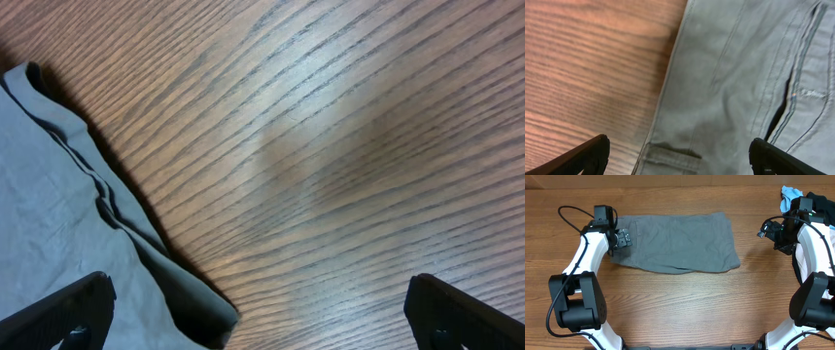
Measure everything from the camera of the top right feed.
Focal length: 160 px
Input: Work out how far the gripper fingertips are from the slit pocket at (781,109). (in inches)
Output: 4.7 inches
